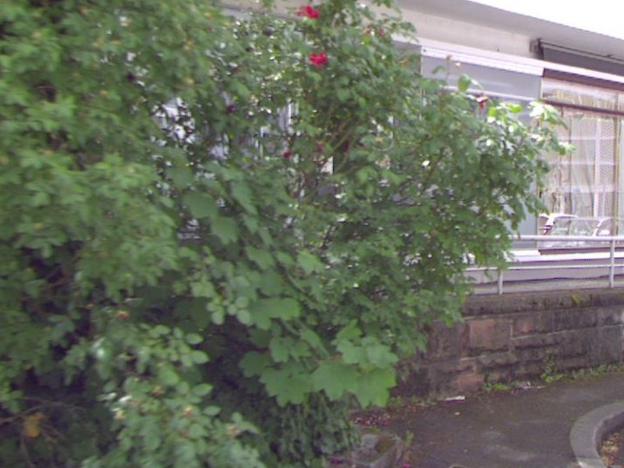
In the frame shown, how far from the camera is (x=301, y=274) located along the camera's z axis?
3599mm

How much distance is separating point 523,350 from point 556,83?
22.6 feet

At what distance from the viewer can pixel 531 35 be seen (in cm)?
1239

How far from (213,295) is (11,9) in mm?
1056

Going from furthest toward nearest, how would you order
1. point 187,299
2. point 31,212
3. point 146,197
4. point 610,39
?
point 610,39
point 187,299
point 146,197
point 31,212

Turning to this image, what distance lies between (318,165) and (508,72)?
28.6 ft

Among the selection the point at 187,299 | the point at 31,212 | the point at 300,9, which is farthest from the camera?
the point at 300,9

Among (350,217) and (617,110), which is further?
(617,110)

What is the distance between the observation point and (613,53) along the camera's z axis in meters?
13.4

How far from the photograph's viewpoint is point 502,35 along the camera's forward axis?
39.4 feet

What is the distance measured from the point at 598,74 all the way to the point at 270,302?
10.8 meters

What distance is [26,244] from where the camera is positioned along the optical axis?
7.57ft

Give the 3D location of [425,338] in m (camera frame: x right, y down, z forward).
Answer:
(0.77, 0.68, 5.81)

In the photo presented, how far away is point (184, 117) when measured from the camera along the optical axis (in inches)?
156

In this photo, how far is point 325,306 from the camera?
3408 mm

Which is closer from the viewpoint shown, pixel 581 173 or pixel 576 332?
pixel 576 332

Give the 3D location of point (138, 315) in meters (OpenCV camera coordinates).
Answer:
(-0.67, 0.31, 3.41)

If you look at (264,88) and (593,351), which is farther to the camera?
(593,351)

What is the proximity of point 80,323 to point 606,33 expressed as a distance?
10.6 meters

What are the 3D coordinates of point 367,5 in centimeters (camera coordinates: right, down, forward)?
(26, -100, 393)

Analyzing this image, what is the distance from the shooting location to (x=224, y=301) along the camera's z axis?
3002mm

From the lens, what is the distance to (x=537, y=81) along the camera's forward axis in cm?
1216

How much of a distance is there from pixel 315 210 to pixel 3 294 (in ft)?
3.95
